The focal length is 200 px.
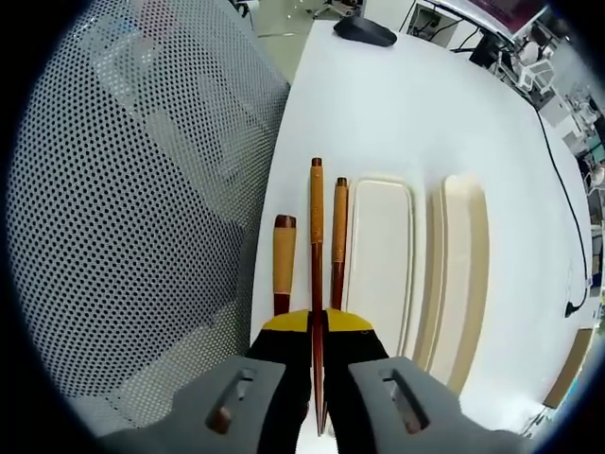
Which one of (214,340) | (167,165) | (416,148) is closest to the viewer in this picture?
(167,165)

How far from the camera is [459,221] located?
0.471ft

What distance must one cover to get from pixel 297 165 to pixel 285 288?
3.80 inches

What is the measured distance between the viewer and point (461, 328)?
0.405 ft

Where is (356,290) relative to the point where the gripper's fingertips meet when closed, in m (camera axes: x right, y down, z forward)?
(0.021, -0.006, 0.010)

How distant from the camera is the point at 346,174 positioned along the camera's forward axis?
0.519 ft

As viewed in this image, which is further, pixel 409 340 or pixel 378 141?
pixel 378 141

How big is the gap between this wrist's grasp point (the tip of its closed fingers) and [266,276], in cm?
5.0

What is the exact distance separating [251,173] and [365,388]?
0.536 feet

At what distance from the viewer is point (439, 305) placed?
12.6 centimetres

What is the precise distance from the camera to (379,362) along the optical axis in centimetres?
6.1

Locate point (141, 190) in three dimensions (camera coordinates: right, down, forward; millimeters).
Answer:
(-94, -18, 79)

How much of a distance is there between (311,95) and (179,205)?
16.6 cm

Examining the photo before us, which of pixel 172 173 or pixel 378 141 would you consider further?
pixel 378 141

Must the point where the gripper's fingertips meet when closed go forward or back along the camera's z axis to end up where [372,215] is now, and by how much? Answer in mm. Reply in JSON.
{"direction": "forward", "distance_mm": 22}

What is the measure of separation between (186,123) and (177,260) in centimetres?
8.8

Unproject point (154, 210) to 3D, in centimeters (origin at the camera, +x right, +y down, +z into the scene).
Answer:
(-9.0, -0.7, 8.9)

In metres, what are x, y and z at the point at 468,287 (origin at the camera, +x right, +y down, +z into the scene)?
(0.139, 0.057, 0.131)

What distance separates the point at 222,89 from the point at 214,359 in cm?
21.7

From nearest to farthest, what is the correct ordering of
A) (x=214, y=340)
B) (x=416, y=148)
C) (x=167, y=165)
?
(x=167, y=165) < (x=214, y=340) < (x=416, y=148)

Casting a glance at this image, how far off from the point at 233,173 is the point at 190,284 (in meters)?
0.088

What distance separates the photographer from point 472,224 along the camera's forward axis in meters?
0.139

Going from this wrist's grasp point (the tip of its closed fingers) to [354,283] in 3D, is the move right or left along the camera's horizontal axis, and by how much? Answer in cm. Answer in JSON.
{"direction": "right", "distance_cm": 1.9}

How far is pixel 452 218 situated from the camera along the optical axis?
14.4 cm

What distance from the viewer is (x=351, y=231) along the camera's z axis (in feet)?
0.480

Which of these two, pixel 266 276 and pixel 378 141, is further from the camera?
pixel 378 141

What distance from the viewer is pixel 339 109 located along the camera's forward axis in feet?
0.570
